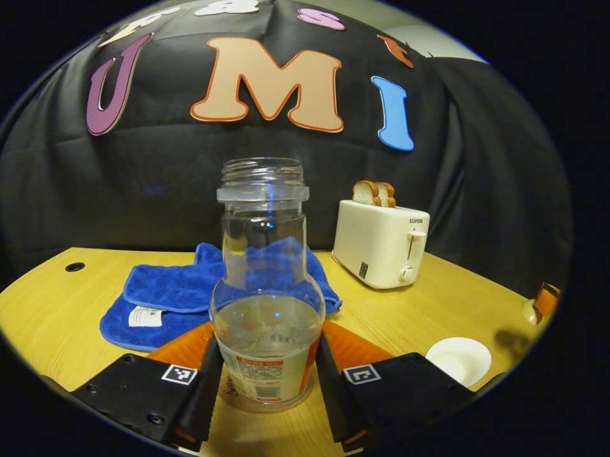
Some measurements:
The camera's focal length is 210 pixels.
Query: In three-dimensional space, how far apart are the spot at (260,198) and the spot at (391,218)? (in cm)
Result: about 27.1 centimetres
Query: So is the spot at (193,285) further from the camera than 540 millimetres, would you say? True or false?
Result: false
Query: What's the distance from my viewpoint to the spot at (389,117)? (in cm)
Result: about 47.7 centimetres
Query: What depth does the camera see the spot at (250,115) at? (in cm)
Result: about 35.8 centimetres
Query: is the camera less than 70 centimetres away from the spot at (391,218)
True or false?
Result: true
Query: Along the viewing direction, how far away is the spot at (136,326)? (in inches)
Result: about 5.6 inches
